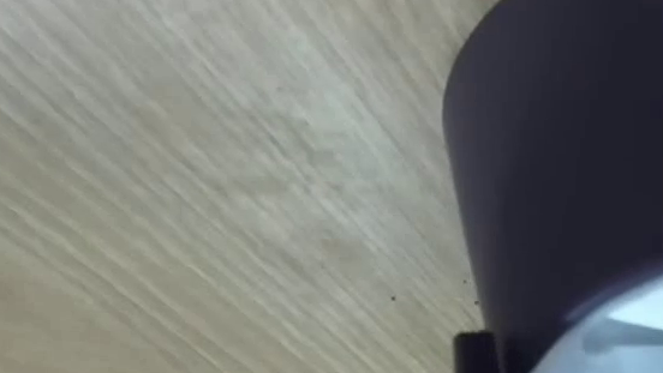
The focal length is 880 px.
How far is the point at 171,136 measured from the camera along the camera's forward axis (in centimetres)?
22.6

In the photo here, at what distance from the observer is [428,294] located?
0.901 feet

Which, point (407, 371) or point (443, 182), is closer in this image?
point (443, 182)

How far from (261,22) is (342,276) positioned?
0.307 ft

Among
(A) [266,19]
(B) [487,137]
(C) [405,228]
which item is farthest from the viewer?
(C) [405,228]

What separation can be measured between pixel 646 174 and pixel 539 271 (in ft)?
0.081

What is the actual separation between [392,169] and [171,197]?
59 millimetres

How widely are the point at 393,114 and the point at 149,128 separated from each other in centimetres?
5.9

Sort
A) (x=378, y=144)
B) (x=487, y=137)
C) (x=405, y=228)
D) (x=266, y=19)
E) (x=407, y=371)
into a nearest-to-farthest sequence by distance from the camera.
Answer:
(x=487, y=137)
(x=266, y=19)
(x=378, y=144)
(x=405, y=228)
(x=407, y=371)

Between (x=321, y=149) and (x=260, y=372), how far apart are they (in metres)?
0.110

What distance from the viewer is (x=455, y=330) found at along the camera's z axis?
28.9cm

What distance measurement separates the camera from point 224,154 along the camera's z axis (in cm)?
23.0

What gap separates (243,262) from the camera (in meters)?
0.262

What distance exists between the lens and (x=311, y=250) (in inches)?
10.17

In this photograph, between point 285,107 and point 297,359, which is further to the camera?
point 297,359

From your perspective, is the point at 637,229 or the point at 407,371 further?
the point at 407,371

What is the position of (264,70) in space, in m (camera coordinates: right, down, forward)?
(-0.015, -0.026, 0.211)

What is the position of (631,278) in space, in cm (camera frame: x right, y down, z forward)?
(4.9, 1.5, 13.8)

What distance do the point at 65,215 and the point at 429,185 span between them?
97mm

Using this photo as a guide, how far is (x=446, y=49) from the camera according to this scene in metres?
0.206

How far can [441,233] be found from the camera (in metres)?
0.253

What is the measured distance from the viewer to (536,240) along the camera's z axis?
6.09 inches

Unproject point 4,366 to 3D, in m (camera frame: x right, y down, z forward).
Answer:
(-0.106, 0.060, 0.300)
